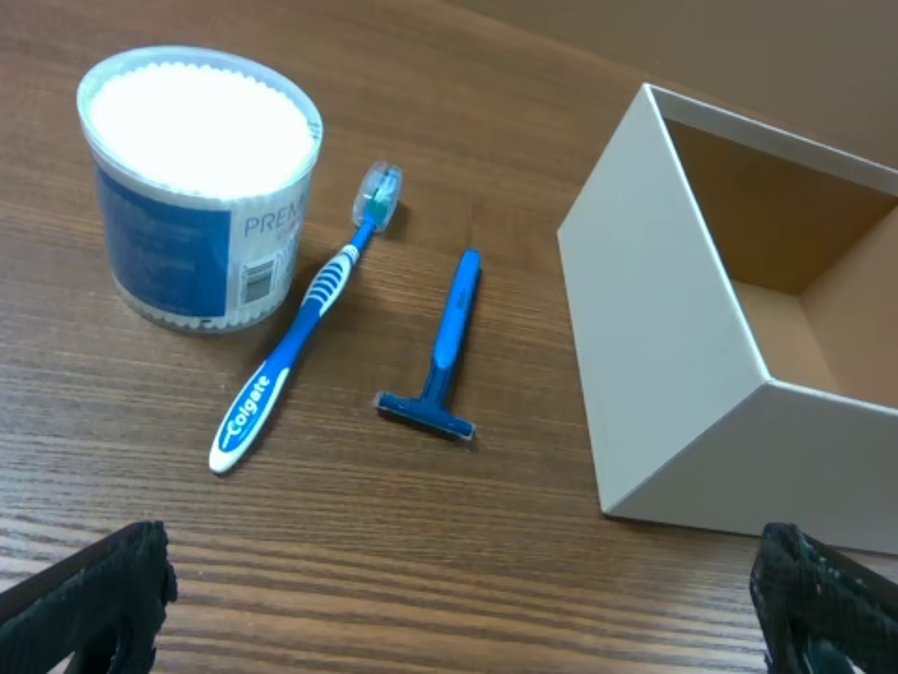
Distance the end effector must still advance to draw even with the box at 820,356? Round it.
Around 27 cm.
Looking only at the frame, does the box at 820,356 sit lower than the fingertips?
No.
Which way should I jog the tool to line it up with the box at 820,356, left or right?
Right.
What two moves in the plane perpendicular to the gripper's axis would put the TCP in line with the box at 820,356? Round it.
22 cm right and 11 cm down.
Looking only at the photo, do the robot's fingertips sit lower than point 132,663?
No.
